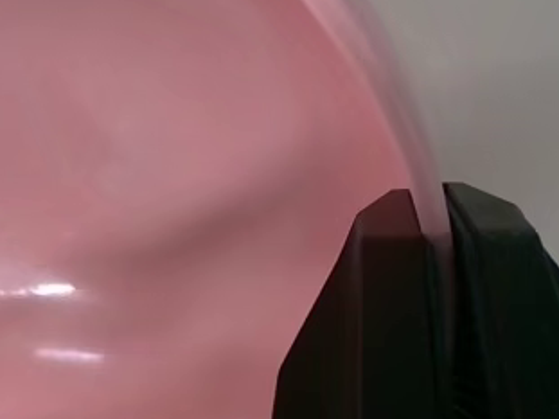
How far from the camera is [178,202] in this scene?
0.439 feet

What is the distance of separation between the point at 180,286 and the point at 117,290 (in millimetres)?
14

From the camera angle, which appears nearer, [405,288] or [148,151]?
[405,288]

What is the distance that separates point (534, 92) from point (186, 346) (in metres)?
0.087

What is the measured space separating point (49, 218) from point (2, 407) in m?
0.044

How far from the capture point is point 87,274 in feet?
0.487

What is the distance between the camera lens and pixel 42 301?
15.3 centimetres

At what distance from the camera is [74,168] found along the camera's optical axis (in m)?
0.136

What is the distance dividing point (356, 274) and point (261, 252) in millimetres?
60

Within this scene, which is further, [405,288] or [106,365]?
[106,365]

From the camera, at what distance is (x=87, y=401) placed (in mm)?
155

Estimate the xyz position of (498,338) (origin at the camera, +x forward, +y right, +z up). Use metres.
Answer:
(0.065, 0.020, -0.012)

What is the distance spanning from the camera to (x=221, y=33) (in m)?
0.110

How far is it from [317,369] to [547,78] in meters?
0.095

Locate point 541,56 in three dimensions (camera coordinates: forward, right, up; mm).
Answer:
(136, 53, 31)

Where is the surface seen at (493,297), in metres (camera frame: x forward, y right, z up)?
(0.068, 0.021, -0.009)

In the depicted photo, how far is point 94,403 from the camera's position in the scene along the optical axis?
6.08 inches

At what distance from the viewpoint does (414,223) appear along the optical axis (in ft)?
0.255

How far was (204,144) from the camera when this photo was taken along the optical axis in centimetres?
12.5

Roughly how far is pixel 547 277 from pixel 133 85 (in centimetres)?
7.9
